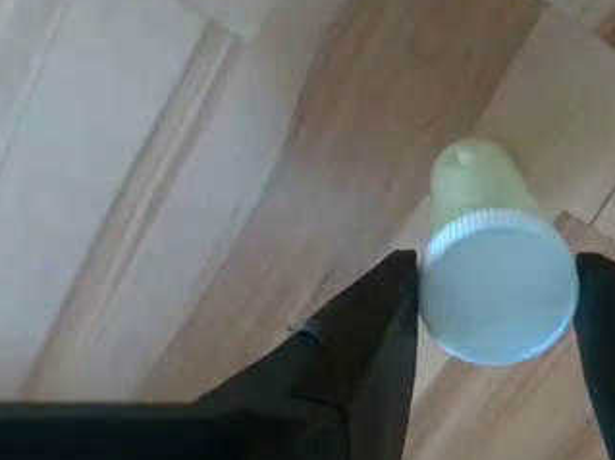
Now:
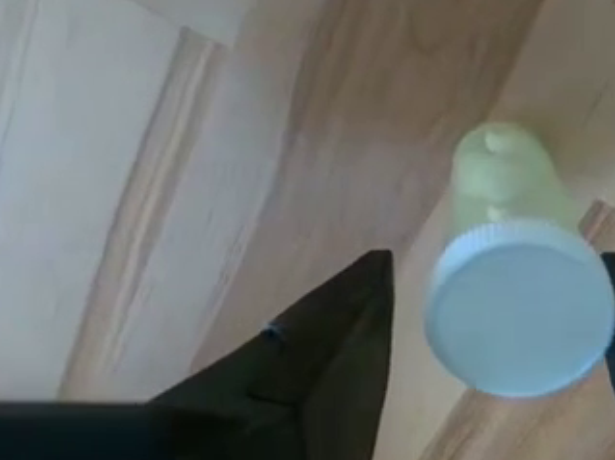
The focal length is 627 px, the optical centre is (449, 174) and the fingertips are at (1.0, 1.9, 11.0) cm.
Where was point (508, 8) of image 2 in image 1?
[500, 32]
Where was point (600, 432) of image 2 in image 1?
[554, 428]
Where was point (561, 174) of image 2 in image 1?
[531, 188]
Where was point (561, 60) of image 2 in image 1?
[543, 82]
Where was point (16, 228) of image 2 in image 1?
[19, 199]
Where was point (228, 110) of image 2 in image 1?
[239, 101]
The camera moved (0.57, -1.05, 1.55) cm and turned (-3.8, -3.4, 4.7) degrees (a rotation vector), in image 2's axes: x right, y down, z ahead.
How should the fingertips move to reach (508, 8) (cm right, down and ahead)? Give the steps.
Same point in image 1: (500, 32)
Lens distortion: small
Without the rotation = (500, 32) rotated by (3.8, 3.4, -4.7) degrees = (525, -19)
Disparity in y = -19 - 8 = -27 px
Pixels from centre = -19 - 174 = -193 px
Depth = (focal length * move down - pixels from centre * move ahead) / disparity = (627 * (-1.05) - (-193) * 1.55) / (-27) = (-658.35 - (-299.15)) / (-27) = -359.2 / (-27) = 13.3 cm
Right of the camera = (x - centre x) * depth / focal length = (508 - 449) * 13.3 / 627 = 1.3 cm
Down from the camera = (y - centre y) * depth / focal length = (8 - 174) * 13.3 / 627 = -3.5 cm
From the fingertips = (right, down, depth) - fingertips = (1.3, -3.5, 13.3) - (1.0, 1.9, 11.0) = (0.3, -5.4, 2.3) cm
Between the fingers? no
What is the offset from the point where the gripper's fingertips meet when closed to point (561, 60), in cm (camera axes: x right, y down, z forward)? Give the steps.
Same point in image 1: (543, 82)
Lens distortion: small
Without the rotation = (543, 82) rotated by (3.8, 3.4, -4.7) degrees = (573, 29)
Disparity in y = 29 - 60 = -31 px
Pixels from centre = 29 - 174 = -145 px
Depth = (focal length * move down - pixels from centre * move ahead) / disparity = (627 * (-1.05) - (-145) * 1.55) / (-31) = (-658.35 - (-224.75)) / (-31) = -433.6 / (-31) = 14.0 cm
Right of the camera = (x - centre x) * depth / focal length = (561 - 449) * 14.0 / 627 = 2.5 cm
Down from the camera = (y - centre y) * depth / focal length = (60 - 174) * 14.0 / 627 = -2.5 cm
From the fingertips = (right, down, depth) - fingertips = (2.5, -2.5, 14.0) - (1.0, 1.9, 11.0) = (1.5, -4.4, 3.0) cm
Between the fingers? no
